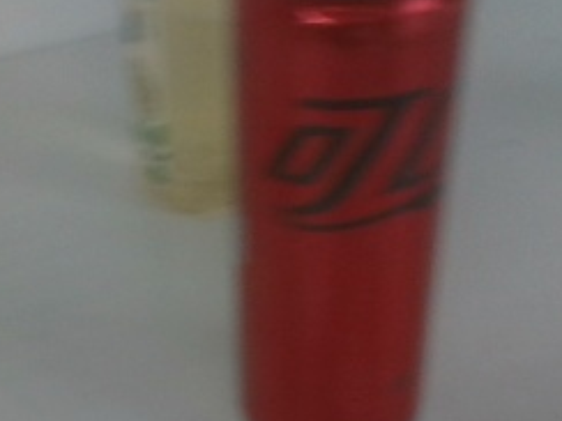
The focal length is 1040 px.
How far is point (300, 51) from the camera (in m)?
0.223
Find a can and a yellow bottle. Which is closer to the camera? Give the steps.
Can: at (353, 180), depth ≈ 24.0 cm
Yellow bottle: at (183, 67), depth ≈ 38.9 cm
Compare the depths: 24.0 < 38.9
Answer: can
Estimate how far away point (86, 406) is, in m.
0.342
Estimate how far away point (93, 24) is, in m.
0.592
